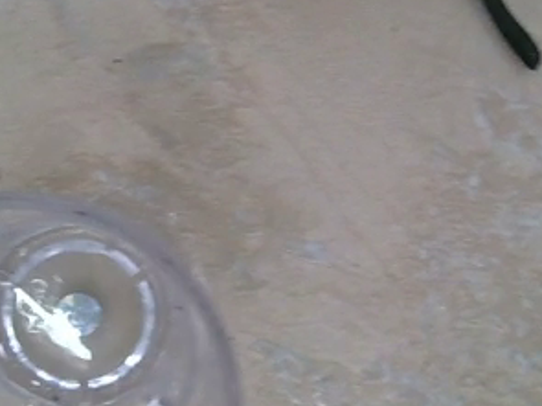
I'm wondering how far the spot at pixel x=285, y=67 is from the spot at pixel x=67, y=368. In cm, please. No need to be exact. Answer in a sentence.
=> As the crow flies, the spot at pixel x=67, y=368 to the spot at pixel x=285, y=67 is 11 cm.
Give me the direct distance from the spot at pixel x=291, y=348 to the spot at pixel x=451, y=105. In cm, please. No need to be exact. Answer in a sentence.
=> Between the spot at pixel x=291, y=348 and the spot at pixel x=451, y=105, the distance is 9 cm.
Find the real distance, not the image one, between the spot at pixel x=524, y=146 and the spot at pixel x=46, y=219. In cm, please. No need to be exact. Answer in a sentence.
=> Measured point to point, the spot at pixel x=524, y=146 and the spot at pixel x=46, y=219 are 15 cm apart.
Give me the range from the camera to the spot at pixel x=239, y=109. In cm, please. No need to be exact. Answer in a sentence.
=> In camera coordinates, the spot at pixel x=239, y=109 has a depth of 22 cm.
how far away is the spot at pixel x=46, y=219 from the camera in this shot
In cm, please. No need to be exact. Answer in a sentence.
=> The camera is separated from the spot at pixel x=46, y=219 by 21 cm.
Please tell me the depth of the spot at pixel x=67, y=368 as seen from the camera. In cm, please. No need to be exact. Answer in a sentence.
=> The depth at the spot at pixel x=67, y=368 is 22 cm.
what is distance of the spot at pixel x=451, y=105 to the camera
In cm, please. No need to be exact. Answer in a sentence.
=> The range from the camera to the spot at pixel x=451, y=105 is 23 cm.
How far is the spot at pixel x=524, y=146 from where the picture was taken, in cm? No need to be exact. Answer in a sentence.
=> The photo places the spot at pixel x=524, y=146 at a depth of 23 cm.
